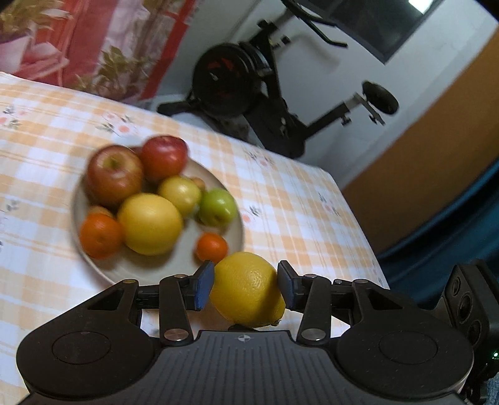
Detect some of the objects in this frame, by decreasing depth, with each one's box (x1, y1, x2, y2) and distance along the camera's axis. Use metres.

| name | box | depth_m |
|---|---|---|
| green apple | [198, 188, 238, 227] | 0.259 |
| green apple | [157, 176, 202, 218] | 0.236 |
| red apple | [139, 135, 188, 183] | 0.235 |
| round plate | [71, 159, 244, 285] | 0.199 |
| red apple | [85, 145, 143, 208] | 0.189 |

